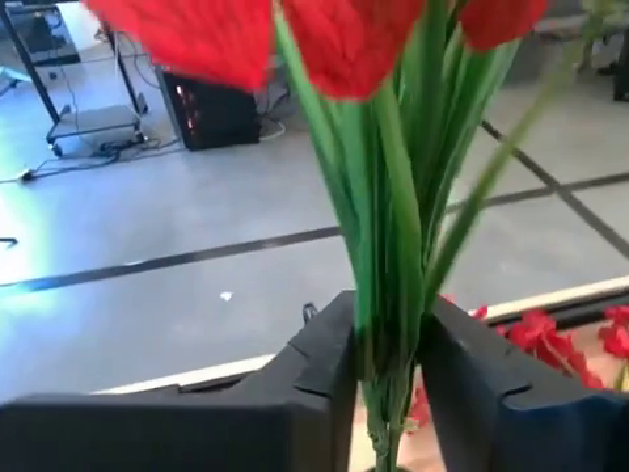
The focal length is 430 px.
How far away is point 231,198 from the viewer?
7.822 ft

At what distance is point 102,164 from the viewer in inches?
112.91

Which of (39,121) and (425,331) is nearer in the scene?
(425,331)

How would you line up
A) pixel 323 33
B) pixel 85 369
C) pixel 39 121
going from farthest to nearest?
pixel 39 121, pixel 85 369, pixel 323 33

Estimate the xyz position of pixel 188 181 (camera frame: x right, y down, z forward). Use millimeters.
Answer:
(-739, -320, 2586)

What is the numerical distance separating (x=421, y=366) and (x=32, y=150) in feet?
11.677

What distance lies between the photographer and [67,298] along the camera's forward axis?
6.162 feet

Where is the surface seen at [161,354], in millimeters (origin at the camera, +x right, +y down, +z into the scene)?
(-543, 426, 1569)

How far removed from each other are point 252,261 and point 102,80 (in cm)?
272.2

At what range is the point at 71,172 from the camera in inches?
110.92

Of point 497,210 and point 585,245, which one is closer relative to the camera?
point 585,245

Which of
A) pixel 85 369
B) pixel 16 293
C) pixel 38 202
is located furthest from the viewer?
pixel 38 202

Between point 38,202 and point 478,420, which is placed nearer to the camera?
point 478,420

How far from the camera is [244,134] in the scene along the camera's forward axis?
2.933 metres

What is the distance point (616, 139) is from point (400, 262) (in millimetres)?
3014

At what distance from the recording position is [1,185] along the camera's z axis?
9.119ft

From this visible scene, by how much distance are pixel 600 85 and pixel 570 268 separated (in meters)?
2.277

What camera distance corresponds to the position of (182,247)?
2071 mm

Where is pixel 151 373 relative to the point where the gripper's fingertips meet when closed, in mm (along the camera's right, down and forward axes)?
(-579, 453, 1404)

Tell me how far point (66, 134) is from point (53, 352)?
1.902 meters

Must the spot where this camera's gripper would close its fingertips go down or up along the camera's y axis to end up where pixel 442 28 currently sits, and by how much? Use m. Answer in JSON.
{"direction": "up", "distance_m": 0.056}

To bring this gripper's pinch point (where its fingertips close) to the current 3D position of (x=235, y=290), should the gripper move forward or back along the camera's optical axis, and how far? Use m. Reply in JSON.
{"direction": "forward", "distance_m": 1.675}

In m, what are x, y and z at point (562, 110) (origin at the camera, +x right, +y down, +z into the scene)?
(1.735, -0.876, 2.809)

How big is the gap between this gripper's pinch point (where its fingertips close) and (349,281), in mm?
1656

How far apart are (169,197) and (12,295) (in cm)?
86.0

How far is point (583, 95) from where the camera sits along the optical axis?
296.4 centimetres

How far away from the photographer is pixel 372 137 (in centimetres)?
7.8
